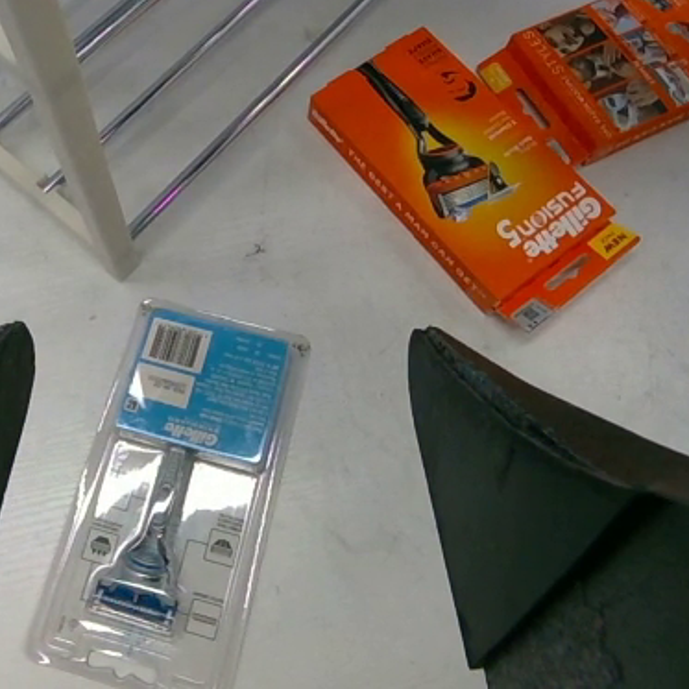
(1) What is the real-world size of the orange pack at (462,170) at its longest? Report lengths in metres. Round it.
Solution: I make the orange pack at (462,170) about 0.19 m.
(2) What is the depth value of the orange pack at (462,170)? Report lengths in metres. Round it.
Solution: Roughly 0.44 m.
